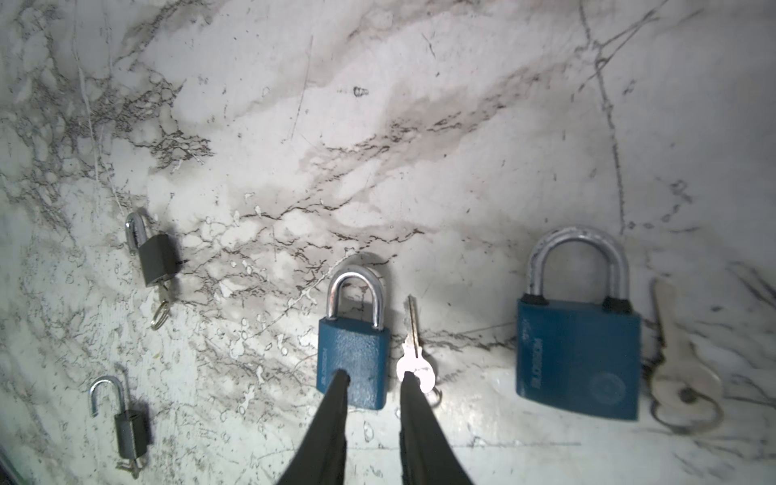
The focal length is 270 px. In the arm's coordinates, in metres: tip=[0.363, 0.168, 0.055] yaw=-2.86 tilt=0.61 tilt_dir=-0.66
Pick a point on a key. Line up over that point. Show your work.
Key: pixel (413, 361)
Going straight down, the gripper lands at: (406, 343)
Error right in the picture ≈ 0.003 m
Error up in the picture ≈ -0.007 m
Picture right, in the arm's axes = (cos(yaw), sin(yaw)) = (cos(-2.86), sin(-2.86)) = (-0.961, -0.278)
Picture up, in the arm's axes = (-sin(yaw), cos(yaw)) = (0.278, -0.961)
Move = error right * picture right + error up * picture up = 0.003 * (-0.961, -0.278) + (-0.007) * (0.278, -0.961) = (-0.005, 0.006) m
New position = tip + move = (0.363, 0.168) + (-0.005, 0.006) = (0.358, 0.174) m
Length of the move = sqrt((-0.005)^2 + 0.006^2) = 0.008 m
Lined up already (within 0.02 m)? 0.008 < 0.02, so yes
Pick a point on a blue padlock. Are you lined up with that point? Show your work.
Blue padlock: pixel (353, 361)
Going straight down, the gripper lands at: (406, 343)
Error right in the picture ≈ -0.024 m
Error up in the picture ≈ -0.006 m
Picture right, in the arm's axes = (cos(yaw), sin(yaw)) = (cos(-2.86), sin(-2.86)) = (-0.961, -0.278)
Picture up, in the arm's axes = (-sin(yaw), cos(yaw)) = (0.278, -0.961)
Move = error right * picture right + error up * picture up = -0.024 * (-0.961, -0.278) + (-0.006) * (0.278, -0.961) = (0.021, 0.012) m
New position = tip + move = (0.363, 0.168) + (0.021, 0.012) = (0.384, 0.180) m
Length of the move = sqrt(0.021^2 + 0.012^2) = 0.024 m
Lined up (within 0.02 m)? 0.024 >= 0.02, so no
